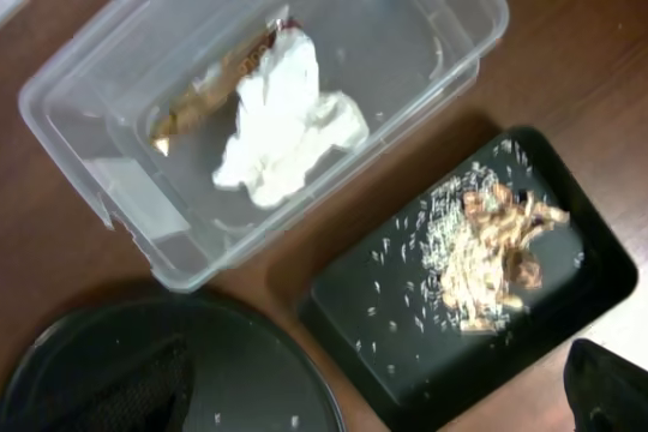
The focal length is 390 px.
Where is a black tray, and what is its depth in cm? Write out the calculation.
Pixel: (430, 370)
Opposite edges: (343, 371), (587, 198)
Apparent size = sqrt((587 - 343)^2 + (371 - 198)^2) = 299 px
Actual size: about 28.6 cm
Distance = focal length * actual size / apparent size = 390 * 28.6 / 299 = 37.3 cm
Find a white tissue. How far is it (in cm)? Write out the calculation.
Pixel: (297, 120)
Opposite edges: (240, 82), (307, 170)
Apparent size = sqrt((307 - 240)^2 + (170 - 82)^2) = 111 px
Actual size: about 9.0 cm
Distance = focal length * actual size / apparent size = 390 * 9.0 / 111 = 31.6 cm
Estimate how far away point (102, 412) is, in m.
0.065
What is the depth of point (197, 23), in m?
0.347
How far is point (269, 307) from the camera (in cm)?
39.4
